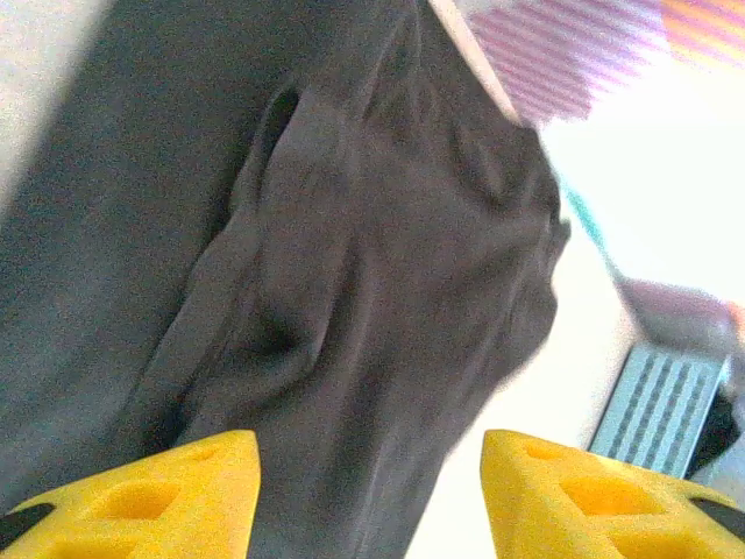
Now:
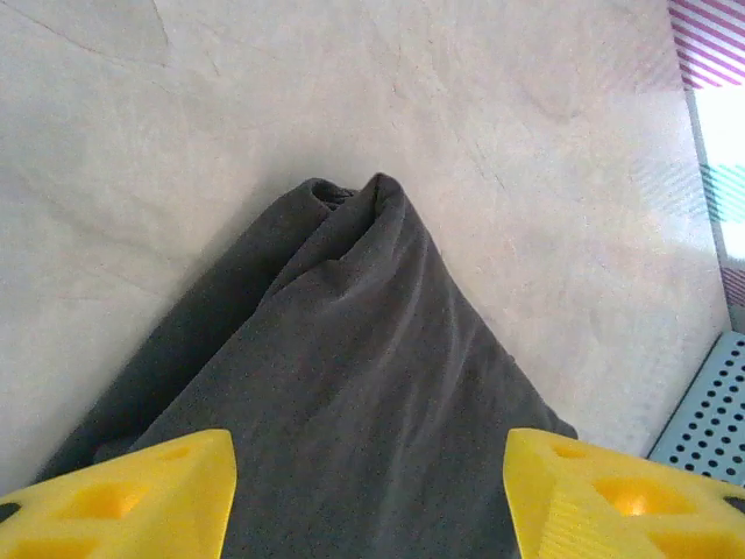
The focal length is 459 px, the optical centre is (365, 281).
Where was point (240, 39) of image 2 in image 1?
out of view
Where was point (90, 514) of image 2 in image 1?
on the gripper
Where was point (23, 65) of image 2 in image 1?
out of view
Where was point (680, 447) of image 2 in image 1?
hidden
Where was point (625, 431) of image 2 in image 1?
hidden
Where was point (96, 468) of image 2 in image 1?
on the gripper
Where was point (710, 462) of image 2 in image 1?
hidden
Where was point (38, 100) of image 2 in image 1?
out of view
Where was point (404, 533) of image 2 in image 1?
out of view
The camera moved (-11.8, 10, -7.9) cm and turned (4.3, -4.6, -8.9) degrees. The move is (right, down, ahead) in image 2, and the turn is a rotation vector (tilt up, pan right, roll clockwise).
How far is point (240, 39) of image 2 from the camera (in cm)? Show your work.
In image 1: out of view, so can't triangulate
Depth ~ 16.5 cm
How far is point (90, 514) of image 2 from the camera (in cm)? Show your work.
In image 1: it moves with the camera, so can't triangulate
Depth ~ 7.0 cm
